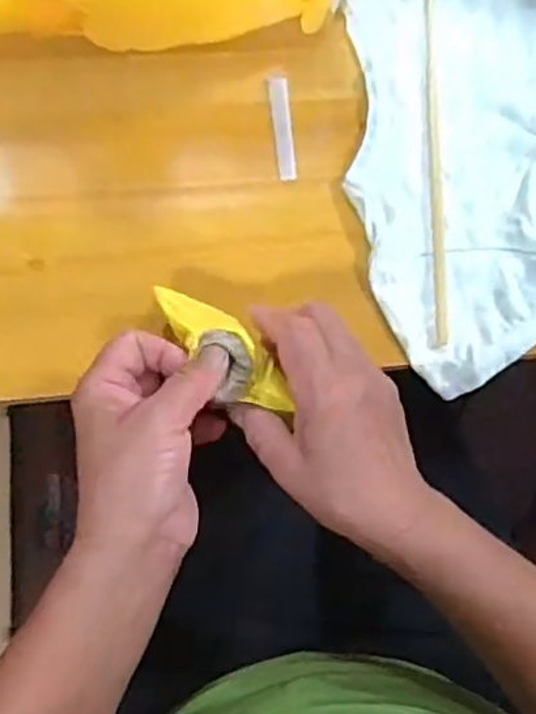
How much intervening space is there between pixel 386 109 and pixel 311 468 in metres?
0.230

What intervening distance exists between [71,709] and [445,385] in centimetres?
27.5

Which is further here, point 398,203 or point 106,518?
point 398,203

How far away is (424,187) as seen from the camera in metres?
0.454

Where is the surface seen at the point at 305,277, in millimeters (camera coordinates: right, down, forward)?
(23, -43, 448)

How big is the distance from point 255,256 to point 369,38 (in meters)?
0.144

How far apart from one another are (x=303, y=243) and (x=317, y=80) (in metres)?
0.095

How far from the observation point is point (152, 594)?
33.1cm

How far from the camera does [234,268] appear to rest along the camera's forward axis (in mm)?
446

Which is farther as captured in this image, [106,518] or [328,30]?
[328,30]

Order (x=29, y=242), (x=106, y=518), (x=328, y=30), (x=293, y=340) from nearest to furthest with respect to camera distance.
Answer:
(x=106, y=518) < (x=293, y=340) < (x=29, y=242) < (x=328, y=30)

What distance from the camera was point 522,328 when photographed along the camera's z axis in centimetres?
43.3

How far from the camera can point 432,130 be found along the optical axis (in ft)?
1.519

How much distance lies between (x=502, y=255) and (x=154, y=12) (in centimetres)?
22.3

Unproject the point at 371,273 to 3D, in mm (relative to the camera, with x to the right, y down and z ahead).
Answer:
(61, -45, 439)

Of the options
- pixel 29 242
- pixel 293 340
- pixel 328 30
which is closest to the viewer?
pixel 293 340

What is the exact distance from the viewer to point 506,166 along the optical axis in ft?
1.510

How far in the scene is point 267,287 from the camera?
446mm

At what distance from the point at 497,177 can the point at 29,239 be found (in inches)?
10.66

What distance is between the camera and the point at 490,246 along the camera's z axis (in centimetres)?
44.5

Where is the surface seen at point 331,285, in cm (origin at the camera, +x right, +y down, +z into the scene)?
(3.8, -3.9, 44.7)

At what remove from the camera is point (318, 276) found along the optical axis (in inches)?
17.64

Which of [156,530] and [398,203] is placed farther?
[398,203]
